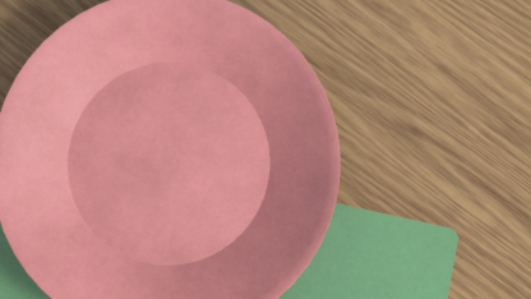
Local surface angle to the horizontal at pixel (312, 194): 28°
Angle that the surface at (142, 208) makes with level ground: 0°
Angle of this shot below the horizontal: 86°
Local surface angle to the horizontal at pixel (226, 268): 28°
